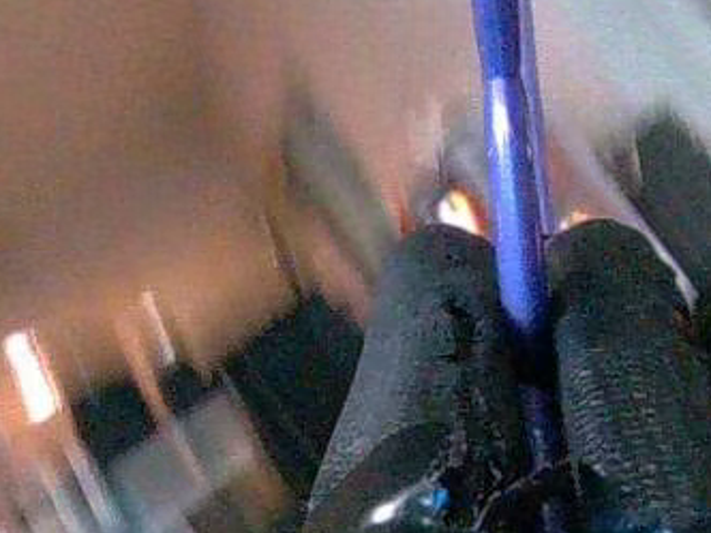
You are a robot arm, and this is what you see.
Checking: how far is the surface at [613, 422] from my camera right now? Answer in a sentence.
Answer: The estimated depth of the surface at [613, 422] from the camera is 6.2 cm.
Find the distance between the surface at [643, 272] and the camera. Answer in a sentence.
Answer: The image puts the surface at [643, 272] at a depth of 7.6 cm.
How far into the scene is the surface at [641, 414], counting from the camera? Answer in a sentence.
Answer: The surface at [641, 414] appears at a camera distance of 6.2 cm.
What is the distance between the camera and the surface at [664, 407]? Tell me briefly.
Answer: The camera depth at the surface at [664, 407] is 6.2 cm.
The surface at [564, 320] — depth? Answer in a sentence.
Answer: From where the picture was taken, the surface at [564, 320] is about 7.3 cm away.
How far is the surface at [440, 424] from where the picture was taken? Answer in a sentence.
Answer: Along the camera's viewing axis, the surface at [440, 424] is 6.6 cm out.
